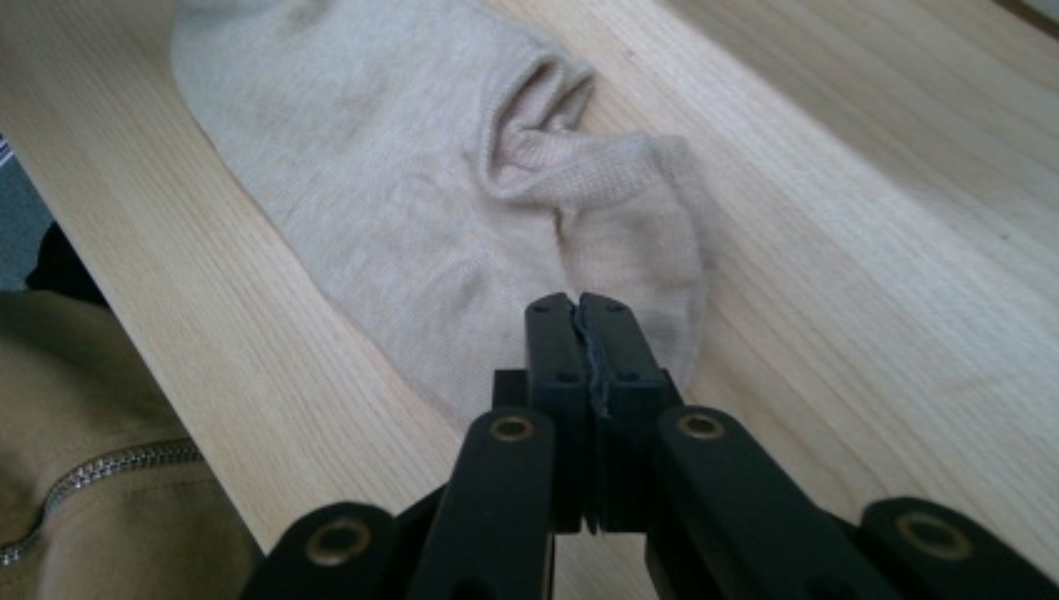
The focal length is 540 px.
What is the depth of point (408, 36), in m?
0.16
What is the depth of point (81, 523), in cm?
16.6
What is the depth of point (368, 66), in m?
0.16
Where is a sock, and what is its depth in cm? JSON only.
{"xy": [413, 188], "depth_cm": 14.8}
